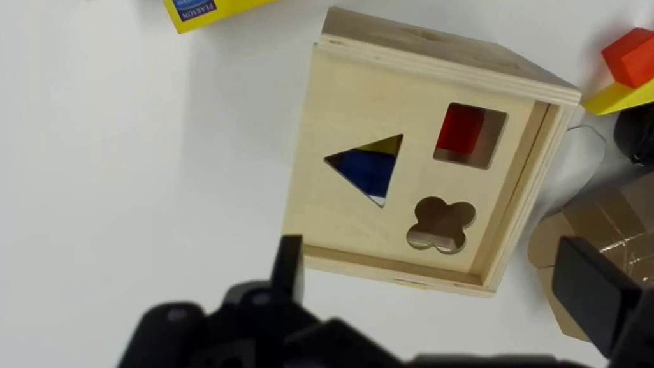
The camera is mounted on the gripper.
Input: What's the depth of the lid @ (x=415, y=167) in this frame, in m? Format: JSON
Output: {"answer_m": 0.277}
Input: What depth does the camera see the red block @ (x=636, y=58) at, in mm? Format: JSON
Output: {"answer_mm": 347}
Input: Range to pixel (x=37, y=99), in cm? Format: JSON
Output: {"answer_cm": 39.7}
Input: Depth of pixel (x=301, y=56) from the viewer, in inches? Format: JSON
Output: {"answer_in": 14.8}
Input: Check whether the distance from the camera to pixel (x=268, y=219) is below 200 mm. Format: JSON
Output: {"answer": false}
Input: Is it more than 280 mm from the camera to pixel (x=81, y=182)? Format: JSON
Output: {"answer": true}
